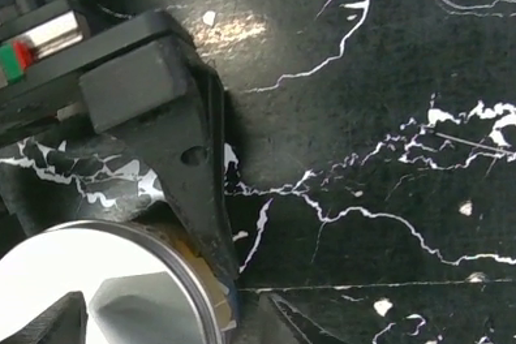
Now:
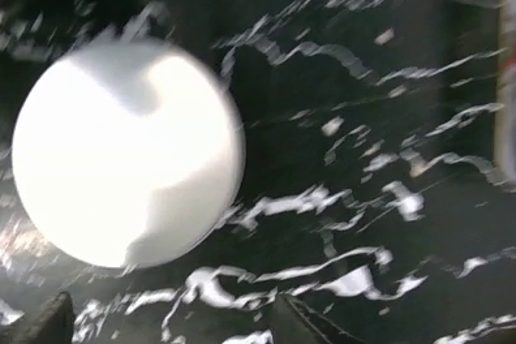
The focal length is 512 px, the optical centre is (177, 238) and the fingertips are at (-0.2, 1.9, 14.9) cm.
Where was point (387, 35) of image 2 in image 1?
[475, 205]
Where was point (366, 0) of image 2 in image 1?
[452, 160]
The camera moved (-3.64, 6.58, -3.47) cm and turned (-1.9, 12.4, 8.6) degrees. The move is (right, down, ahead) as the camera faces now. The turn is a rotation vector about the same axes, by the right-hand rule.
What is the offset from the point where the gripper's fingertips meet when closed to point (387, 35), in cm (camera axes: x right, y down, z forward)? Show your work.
In image 1: (475, 205)
Lens distortion: small
Without the rotation = (475, 205) rotated by (1.9, -12.4, -8.6) degrees = (334, 159)
Shift in y = 159 - 35 = 124 px
Pixels from centre = 159 - 238 = -79 px
Depth = (focal length * move down - pixels from centre * move ahead) / shift = (512 * 6.58 - (-79) * (-3.47)) / 124 = (3368.96 - 274.13) / 124 = 3094.83 / 124 = 25.0 cm
Right of the camera ≈ 10.4 cm
Down from the camera ≈ -10.0 cm
From the fingertips = (right, down, depth) - fingertips = (10.4, -10.0, 25.0) - (-0.2, 1.9, 14.9) = (10.6, -11.9, 10.1) cm
Would the fingertips close on that exact spot? no
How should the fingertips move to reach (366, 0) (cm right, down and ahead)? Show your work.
In image 1: (452, 160)
Lens distortion: small
Without the rotation = (452, 160) rotated by (1.9, -12.4, -8.6) degrees = (310, 120)
Shift in y = 120 - 0 = 120 px
Pixels from centre = 120 - 238 = -118 px
Depth = (focal length * move down - pixels from centre * move ahead) / shift = (512 * 6.58 - (-118) * (-3.47)) / 120 = (3368.96 - 409.46) / 120 = 2959.5 / 120 = 24.7 cm
Right of the camera ≈ 9.3 cm
Down from the camera ≈ -11.6 cm
From the fingertips = (right, down, depth) - fingertips = (9.3, -11.6, 24.7) - (-0.2, 1.9, 14.9) = (9.5, -13.5, 9.8) cm
Would the fingertips close on that exact spot? no
